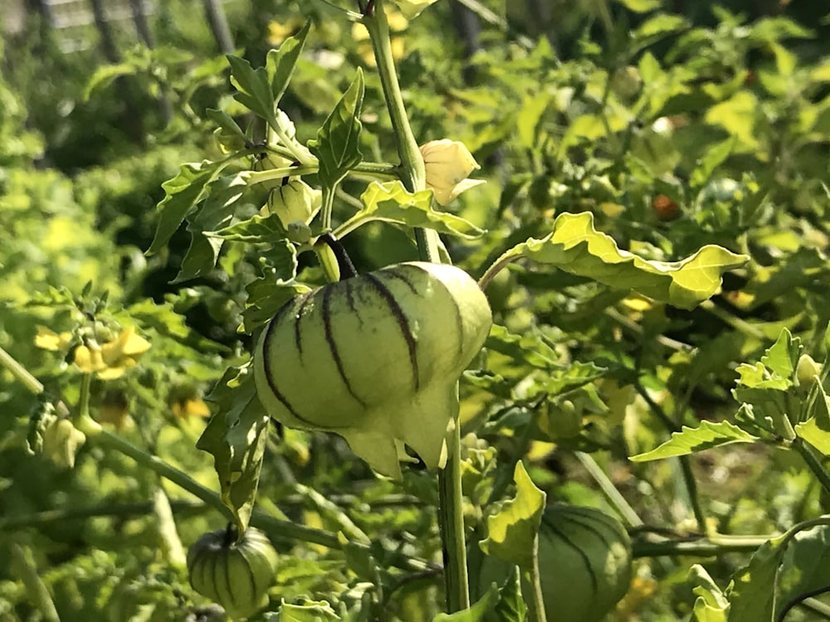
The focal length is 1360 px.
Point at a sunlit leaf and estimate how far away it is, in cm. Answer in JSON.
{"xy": [625, 264], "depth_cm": 25.4}
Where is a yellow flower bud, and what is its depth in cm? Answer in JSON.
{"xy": [448, 168], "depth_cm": 28.3}
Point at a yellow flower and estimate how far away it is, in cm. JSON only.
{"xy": [111, 355], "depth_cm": 37.5}
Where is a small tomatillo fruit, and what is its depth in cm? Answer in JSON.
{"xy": [376, 360], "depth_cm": 23.7}
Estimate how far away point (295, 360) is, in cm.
24.0
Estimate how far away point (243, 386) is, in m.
0.273
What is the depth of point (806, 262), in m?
0.381
